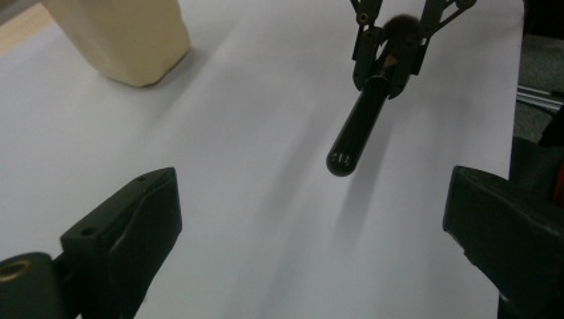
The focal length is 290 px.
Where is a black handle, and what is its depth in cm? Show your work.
Pixel: (347, 149)
Opposite edges: (347, 120), (371, 132)
Apparent size = sqrt((371 - 347)^2 + (132 - 120)^2) = 27 px
Real size: about 1.5 cm
Distance from the camera = focal length * real size / apparent size = 290 * 1.5 / 27 = 16.1 cm
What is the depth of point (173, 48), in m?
0.27
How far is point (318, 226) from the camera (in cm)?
20.0
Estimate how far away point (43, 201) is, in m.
0.22
